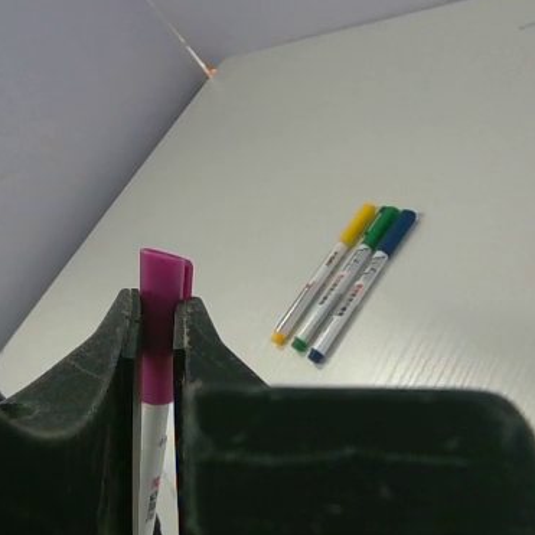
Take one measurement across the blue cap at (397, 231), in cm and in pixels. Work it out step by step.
True size: about 4.1 cm
Endpoints: (383, 252), (412, 210)
Size in pixels = sqrt((412 - 383)^2 + (252 - 210)^2) = 51 px
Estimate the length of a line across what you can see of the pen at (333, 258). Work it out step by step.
True size: about 14.1 cm
Endpoints: (273, 342), (372, 205)
Size in pixels = sqrt((372 - 273)^2 + (342 - 205)^2) = 169 px
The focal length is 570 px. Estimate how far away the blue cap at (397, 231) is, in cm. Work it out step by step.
Depth = focal length * true size / size in pixels = 570 * 4.1 / 51 = 45.8 cm
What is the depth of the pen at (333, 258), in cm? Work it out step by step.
Depth = focal length * true size / size in pixels = 570 * 14.1 / 169 = 47.6 cm
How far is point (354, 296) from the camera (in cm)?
42.4
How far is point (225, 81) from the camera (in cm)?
84.7
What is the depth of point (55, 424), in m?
0.066
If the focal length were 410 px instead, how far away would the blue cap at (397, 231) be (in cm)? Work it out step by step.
Depth = focal length * true size / size in pixels = 410 * 4.1 / 51 = 33.0 cm
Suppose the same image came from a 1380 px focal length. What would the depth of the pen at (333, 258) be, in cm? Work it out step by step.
Depth = focal length * true size / size in pixels = 1380 * 14.1 / 169 = 115.1 cm
